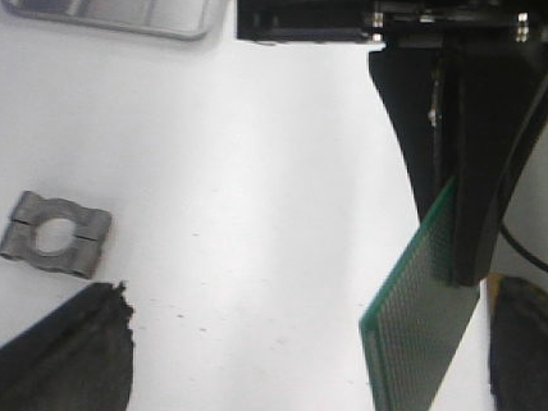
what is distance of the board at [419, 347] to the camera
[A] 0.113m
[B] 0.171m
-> B
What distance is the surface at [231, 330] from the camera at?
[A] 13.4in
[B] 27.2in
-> A
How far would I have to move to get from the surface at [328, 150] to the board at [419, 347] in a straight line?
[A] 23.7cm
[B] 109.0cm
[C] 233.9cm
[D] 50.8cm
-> A
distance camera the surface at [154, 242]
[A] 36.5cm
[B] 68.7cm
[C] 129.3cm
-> A
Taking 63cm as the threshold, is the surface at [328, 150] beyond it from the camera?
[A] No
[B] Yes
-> A
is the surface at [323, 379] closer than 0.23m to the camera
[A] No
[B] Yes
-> A
